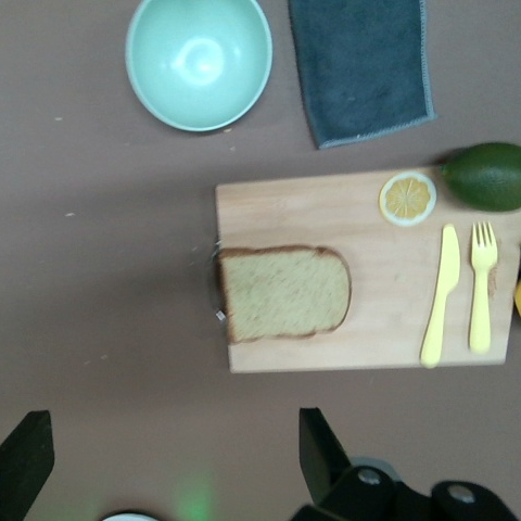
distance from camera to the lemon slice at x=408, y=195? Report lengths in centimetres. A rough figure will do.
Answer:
45 centimetres
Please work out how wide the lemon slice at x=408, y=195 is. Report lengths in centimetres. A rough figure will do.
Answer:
6 centimetres
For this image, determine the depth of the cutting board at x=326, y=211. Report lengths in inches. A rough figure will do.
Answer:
18 inches
